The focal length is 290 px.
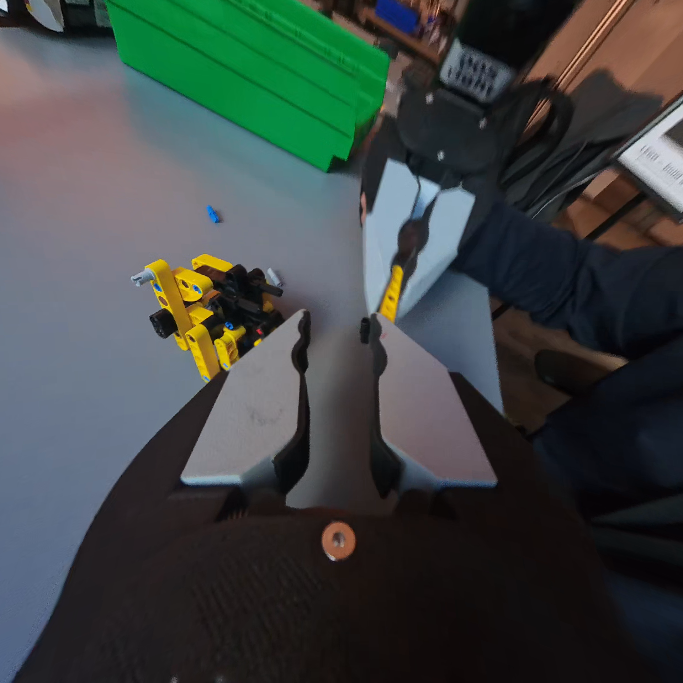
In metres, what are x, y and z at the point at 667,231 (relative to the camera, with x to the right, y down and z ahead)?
(4.380, -1.474, 3.849)

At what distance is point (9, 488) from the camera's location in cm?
11.4

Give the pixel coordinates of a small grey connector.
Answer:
(274,276)

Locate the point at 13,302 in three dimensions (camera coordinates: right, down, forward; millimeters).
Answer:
(-174, -21, 152)

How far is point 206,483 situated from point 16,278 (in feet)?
0.625

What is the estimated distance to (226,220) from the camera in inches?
9.82

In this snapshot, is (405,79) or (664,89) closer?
(405,79)

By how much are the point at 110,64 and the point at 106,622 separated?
506 millimetres

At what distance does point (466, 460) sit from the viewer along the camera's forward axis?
6.7 cm

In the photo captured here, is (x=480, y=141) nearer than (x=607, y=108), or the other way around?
(x=480, y=141)

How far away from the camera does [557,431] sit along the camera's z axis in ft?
1.094

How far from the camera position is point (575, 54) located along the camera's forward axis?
4.638 m

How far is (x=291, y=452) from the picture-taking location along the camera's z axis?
0.069 meters

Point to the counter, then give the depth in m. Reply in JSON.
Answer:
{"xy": [92, 185], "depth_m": 0.216}

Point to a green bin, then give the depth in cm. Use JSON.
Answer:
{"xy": [251, 74], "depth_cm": 30.4}

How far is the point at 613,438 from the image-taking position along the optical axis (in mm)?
272

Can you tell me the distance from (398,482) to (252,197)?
0.294 meters

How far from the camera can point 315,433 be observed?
0.566 feet

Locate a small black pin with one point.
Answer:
(365, 330)

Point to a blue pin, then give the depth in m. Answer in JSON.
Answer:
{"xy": [212, 214], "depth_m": 0.240}

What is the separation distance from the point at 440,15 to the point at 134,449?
133.13 inches

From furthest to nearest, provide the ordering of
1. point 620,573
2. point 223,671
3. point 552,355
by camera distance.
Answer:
point 552,355 > point 620,573 > point 223,671
